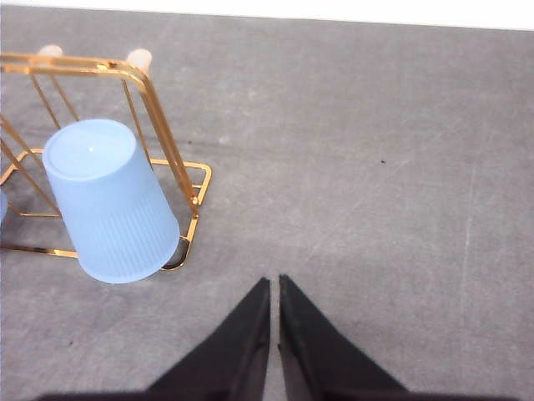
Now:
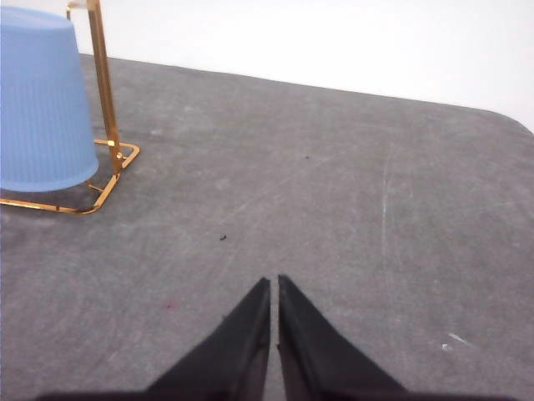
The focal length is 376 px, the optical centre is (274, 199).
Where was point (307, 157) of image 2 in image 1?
[382, 161]
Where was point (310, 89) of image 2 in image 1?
[389, 31]
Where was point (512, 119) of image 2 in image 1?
out of view
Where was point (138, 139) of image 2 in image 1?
[209, 154]
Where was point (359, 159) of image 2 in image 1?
[443, 157]
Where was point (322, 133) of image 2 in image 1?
[401, 114]
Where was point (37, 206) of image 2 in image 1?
hidden
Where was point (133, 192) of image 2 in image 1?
[213, 235]
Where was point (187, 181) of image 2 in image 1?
[260, 214]
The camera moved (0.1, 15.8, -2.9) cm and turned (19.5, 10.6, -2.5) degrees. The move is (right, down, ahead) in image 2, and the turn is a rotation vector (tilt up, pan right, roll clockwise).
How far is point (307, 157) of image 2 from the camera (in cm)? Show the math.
Match in image 1: (382, 161)
Lens distortion: small
Corrected for the turn = (382, 161) rotated by (-19.5, -10.6, 2.5) degrees = (310, 294)
Parallax in y = 294 − 157 = 137 px
Pixels from centre = 294 − 199 = 95 px
Depth = (focal length × move down − pixels from centre × move ahead) / parallax = (376 × 15.8 − 95 × (-2.9)) / 137 = (5940.8 − (-275.5)) / 137 = 6216.3 / 137 = 45.4 cm
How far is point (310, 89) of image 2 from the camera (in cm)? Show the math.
Match in image 1: (389, 31)
Lens distortion: small
Corrected for the turn = (389, 31) rotated by (-19.5, -10.6, 2.5) degrees = (313, 176)
Parallax in y = 176 − 89 = 87 px
Pixels from centre = 176 − 199 = -23 px
Depth = (focal length × move down − pixels from centre × move ahead) / parallax = (376 × 15.8 − (-23) × (-2.9)) / 87 = (5940.8 − 66.7) / 87 = 5874.1 / 87 = 67.5 cm
